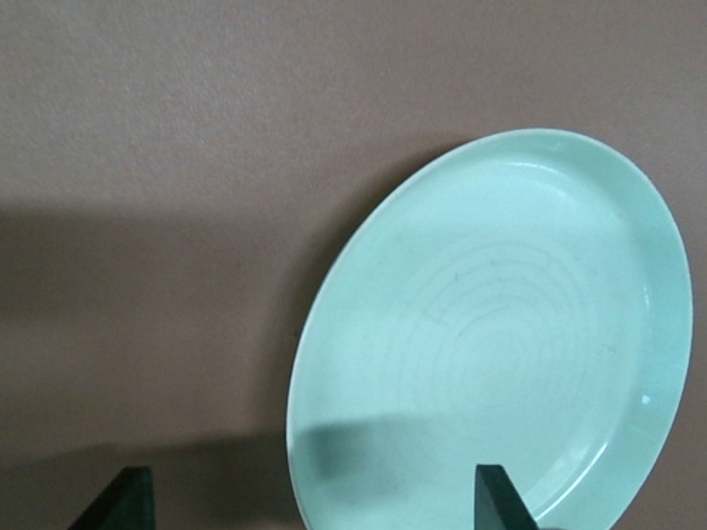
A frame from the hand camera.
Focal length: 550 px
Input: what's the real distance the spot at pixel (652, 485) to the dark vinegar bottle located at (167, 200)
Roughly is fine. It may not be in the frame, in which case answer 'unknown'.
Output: unknown
Input: From where this photo was taken, how far away is the round pale mint-green shallow plate located at (493, 366)? Roughly is fine. It may not be in the frame, in which case answer 'unknown'.
Output: That's 21 cm.
Input: Need depth of the spot at pixel (625, 278) from the camera. Roughly is fine.
Output: Its depth is about 24 cm.
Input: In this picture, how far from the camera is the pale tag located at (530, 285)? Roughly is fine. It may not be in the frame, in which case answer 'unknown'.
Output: unknown
